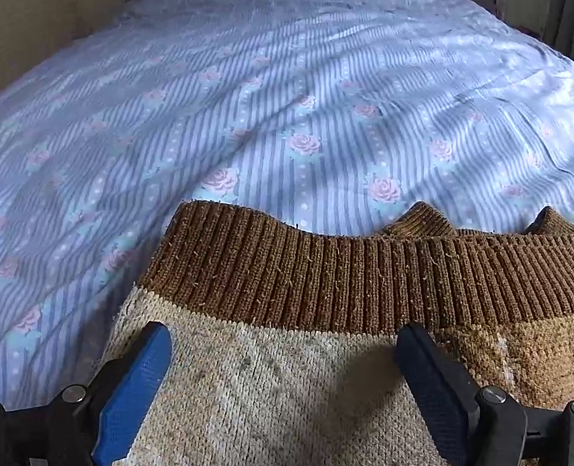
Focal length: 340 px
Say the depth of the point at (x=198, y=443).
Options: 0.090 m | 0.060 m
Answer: 0.090 m
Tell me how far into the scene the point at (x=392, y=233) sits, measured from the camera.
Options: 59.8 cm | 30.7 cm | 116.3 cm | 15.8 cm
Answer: 15.8 cm
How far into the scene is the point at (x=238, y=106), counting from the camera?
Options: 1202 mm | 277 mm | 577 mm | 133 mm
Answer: 277 mm
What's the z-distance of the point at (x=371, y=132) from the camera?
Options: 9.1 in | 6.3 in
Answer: 9.1 in
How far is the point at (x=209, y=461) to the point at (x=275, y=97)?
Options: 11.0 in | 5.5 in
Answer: 11.0 in
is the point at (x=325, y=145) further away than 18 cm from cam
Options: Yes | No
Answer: Yes
